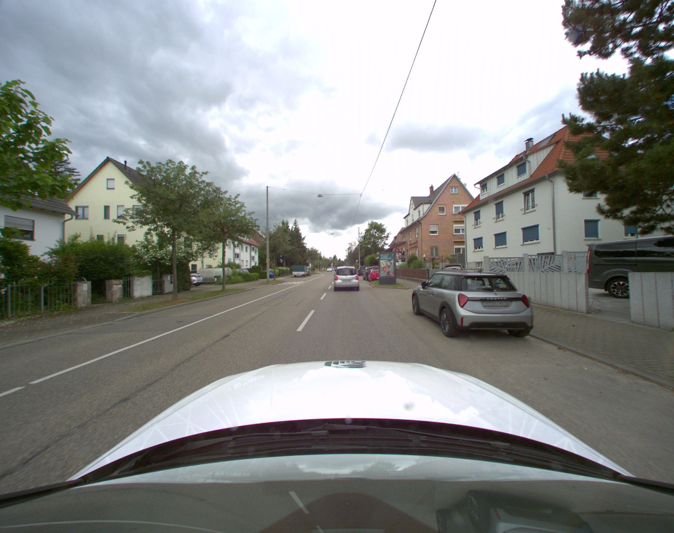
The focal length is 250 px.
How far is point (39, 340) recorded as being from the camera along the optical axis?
5.94 m

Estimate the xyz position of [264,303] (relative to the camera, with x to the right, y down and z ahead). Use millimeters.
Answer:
(-3401, 1662, 11120)

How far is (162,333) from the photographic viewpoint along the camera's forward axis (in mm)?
6082

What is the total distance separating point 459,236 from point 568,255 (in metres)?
22.6

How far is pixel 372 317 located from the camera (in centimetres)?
764

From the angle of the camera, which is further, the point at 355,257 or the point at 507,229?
the point at 355,257

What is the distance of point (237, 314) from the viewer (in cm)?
833

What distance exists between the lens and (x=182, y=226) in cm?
1157

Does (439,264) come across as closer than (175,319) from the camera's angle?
No

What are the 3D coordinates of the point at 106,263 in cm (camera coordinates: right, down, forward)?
(-1131, -7, 1211)

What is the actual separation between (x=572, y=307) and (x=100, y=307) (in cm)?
1715

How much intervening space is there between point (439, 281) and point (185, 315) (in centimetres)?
832

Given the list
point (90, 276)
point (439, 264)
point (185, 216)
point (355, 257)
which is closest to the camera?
point (185, 216)

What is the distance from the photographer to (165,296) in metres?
14.5

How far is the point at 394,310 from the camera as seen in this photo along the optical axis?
872 cm

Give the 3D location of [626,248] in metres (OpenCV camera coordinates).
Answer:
(9.57, -0.54, 8.49)

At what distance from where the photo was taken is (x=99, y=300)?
1199 cm

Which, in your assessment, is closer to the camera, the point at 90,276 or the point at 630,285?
the point at 630,285

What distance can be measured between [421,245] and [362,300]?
27870mm

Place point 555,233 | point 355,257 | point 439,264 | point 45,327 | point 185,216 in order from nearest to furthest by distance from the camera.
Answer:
point 45,327, point 185,216, point 555,233, point 439,264, point 355,257

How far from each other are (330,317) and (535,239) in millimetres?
19755

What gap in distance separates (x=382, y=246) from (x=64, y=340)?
61.1 metres

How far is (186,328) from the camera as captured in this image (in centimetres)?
647
